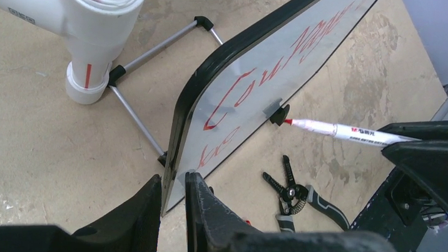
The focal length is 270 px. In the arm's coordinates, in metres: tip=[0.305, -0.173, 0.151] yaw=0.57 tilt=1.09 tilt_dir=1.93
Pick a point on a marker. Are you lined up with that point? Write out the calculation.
Marker: at (340, 131)
Where the gripper would land, going straight down: (130, 181)
Error right in the picture ~ 0.105 m
Error up in the picture ~ 0.031 m
Picture right, in the arm's axes = (cos(yaw), sin(yaw)) = (cos(0.57), sin(0.57)) = (0.842, 0.540)
Picture up, in the arm's axes = (-sin(yaw), cos(yaw)) = (-0.540, 0.842)
Move = error right * picture right + error up * picture up = 0.105 * (0.842, 0.540) + 0.031 * (-0.540, 0.842) = (0.072, 0.083) m
Goal = tip + move = (0.305, -0.173) + (0.072, 0.083) = (0.377, -0.090) m
Length of the move = sqrt(0.072**2 + 0.083**2) = 0.110 m
Lined up (within 0.02 m)? 0.110 >= 0.02, so no
